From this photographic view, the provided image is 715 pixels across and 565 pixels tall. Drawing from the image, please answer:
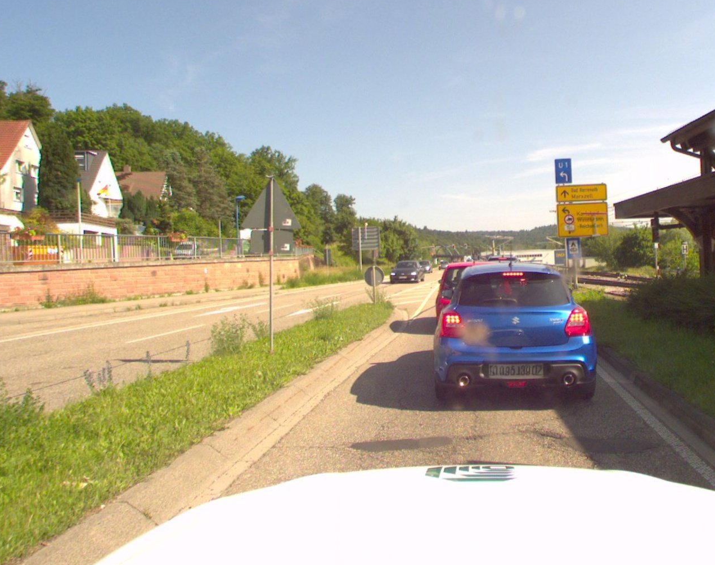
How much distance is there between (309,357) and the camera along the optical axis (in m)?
7.92

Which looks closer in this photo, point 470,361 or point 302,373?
point 470,361

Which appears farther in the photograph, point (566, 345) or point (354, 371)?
point (354, 371)

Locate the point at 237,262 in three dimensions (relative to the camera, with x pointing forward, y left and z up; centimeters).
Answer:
(3025, 587, 106)

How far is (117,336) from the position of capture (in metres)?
12.9

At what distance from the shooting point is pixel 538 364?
17.4 feet

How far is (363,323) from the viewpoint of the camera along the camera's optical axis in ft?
38.3

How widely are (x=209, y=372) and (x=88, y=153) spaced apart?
76.6 metres

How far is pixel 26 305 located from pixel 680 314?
18843mm

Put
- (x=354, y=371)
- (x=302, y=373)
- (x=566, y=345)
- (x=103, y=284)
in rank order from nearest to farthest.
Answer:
(x=566, y=345) → (x=302, y=373) → (x=354, y=371) → (x=103, y=284)

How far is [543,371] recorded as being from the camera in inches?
208

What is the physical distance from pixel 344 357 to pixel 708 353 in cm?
517

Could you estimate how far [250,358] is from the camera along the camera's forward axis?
26.1 ft

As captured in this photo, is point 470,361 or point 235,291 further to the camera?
point 235,291

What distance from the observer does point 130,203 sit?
64488mm

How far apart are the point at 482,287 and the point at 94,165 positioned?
78197mm

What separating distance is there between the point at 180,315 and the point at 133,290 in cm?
650

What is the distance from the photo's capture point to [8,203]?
57.4 m

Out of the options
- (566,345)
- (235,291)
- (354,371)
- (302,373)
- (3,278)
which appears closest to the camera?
(566,345)

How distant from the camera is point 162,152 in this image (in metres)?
78.0

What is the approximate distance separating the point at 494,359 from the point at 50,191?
2383 inches

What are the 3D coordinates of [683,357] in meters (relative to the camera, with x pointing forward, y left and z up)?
(6.27, -4.12, -0.95)

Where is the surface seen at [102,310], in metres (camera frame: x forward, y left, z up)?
(18.26, 7.32, -0.79)
